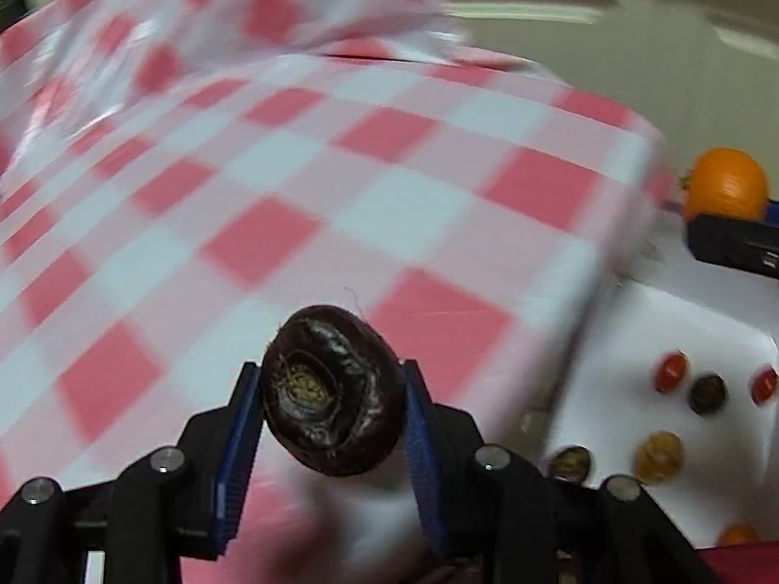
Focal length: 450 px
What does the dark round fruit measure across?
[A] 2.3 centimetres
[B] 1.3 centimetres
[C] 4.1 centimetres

[C]

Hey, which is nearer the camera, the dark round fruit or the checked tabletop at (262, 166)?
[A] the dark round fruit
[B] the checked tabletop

[A]

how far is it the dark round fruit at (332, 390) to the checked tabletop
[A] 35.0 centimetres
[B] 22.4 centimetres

[B]

